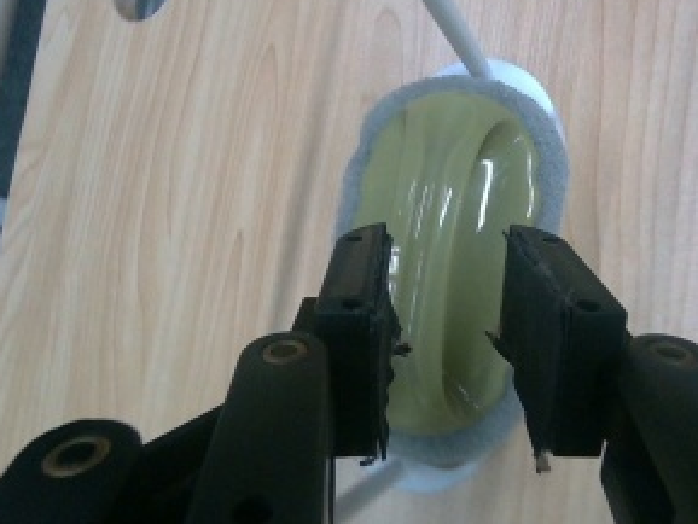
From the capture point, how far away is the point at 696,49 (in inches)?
7.33

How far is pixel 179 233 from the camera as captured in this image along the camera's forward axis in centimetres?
29.3

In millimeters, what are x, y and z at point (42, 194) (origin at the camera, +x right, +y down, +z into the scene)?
(-190, -42, 345)

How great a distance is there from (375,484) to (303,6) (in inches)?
8.95

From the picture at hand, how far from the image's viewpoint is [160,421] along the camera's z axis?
291mm

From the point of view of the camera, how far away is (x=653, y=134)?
19.1 centimetres

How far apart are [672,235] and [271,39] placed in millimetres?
213

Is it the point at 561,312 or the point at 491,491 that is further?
the point at 491,491

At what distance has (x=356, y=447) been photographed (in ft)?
0.270

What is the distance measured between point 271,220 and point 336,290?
0.189 m

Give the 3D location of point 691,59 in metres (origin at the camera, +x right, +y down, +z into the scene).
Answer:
(0.131, -0.078, 0.187)

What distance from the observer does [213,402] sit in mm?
277

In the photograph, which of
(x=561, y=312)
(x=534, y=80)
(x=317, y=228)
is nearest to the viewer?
(x=561, y=312)

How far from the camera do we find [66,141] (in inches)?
13.35

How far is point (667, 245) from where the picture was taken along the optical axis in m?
0.187

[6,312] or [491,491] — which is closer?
[491,491]

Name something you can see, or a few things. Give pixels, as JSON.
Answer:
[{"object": "thin white rod", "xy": [445, 20]}, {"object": "grey-white felt-edged holder", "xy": [365, 170]}, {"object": "roll", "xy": [455, 254]}]

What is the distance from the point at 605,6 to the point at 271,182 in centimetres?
17.0
